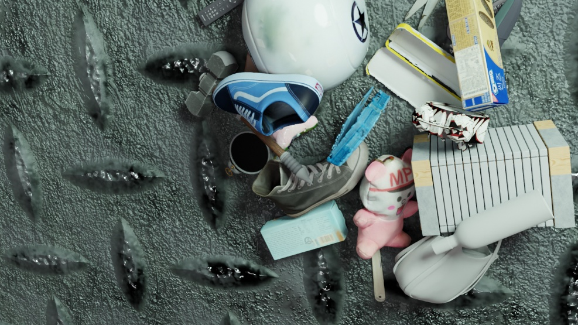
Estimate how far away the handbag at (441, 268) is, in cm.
103.8
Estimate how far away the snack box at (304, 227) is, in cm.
114.7
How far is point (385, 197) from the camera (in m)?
1.007
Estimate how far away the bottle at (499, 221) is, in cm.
89.0
